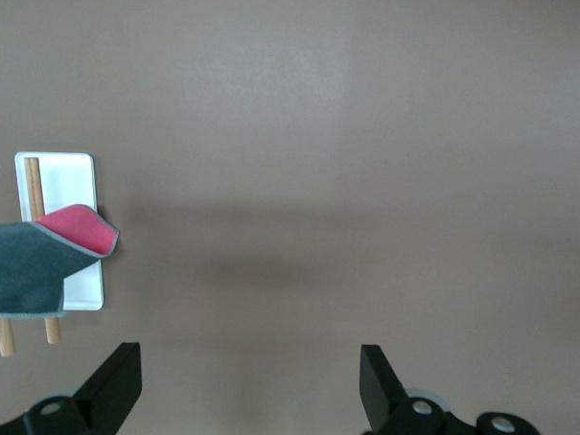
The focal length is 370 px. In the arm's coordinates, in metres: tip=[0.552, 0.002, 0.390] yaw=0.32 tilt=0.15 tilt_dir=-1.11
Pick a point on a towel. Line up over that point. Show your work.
Towel: at (20, 262)
Spot straight below the gripper: (263, 189)
Offset right in the image ≈ -0.277 m
Offset up in the image ≈ -0.051 m
Image right, in the arm's axes = (cos(yaw), sin(yaw)) = (cos(0.32), sin(0.32)) = (0.949, 0.315)
Image up, in the arm's axes = (-sin(yaw), cos(yaw)) = (-0.315, 0.949)
Move = offset right × image right + offset up × image up = -0.277 × (0.949, 0.315) + (-0.051) × (-0.315, 0.949) = (-0.247, -0.136) m
Goal = tip + move = (0.552, 0.002) + (-0.247, -0.136) = (0.305, -0.134) m
Distance to move = √((-0.247)² + (-0.136)²) = 0.282 m
Lined up before moving (within 0.02 m)? 0.282 ≥ 0.02, so no
